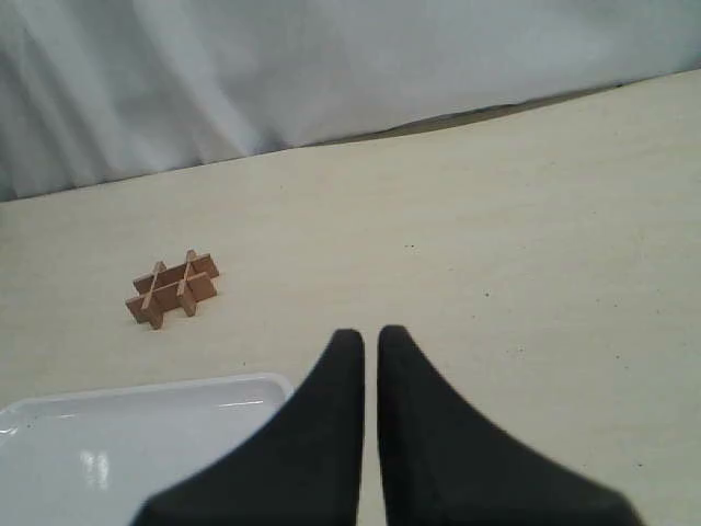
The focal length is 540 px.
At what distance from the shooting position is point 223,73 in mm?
693

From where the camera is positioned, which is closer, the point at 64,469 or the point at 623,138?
the point at 64,469

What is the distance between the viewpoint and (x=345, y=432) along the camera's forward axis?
7.5cm

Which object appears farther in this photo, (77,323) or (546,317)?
(77,323)

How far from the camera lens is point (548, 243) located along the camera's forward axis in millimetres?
434

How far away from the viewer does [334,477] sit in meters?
0.061

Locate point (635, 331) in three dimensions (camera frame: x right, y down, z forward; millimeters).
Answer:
(180, 57, 342)

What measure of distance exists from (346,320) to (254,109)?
402mm

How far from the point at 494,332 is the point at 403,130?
39.1 cm

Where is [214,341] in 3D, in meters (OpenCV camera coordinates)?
(-0.109, 0.081, 0.437)

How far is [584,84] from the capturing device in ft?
2.088

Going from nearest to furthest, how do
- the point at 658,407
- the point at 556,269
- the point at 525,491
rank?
the point at 525,491
the point at 658,407
the point at 556,269

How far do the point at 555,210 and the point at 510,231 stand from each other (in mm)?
46

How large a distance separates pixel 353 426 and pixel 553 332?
310mm

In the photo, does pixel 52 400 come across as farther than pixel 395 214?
No

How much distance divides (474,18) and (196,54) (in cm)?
33.9

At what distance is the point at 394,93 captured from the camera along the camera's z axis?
2.206 feet

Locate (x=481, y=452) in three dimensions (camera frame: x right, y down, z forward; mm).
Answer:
(16, 26, 68)

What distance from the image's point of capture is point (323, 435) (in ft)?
0.241

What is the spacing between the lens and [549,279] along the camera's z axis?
0.399m

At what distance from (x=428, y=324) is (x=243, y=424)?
0.475 ft

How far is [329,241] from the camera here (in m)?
0.520

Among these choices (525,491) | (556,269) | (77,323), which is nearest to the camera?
(525,491)
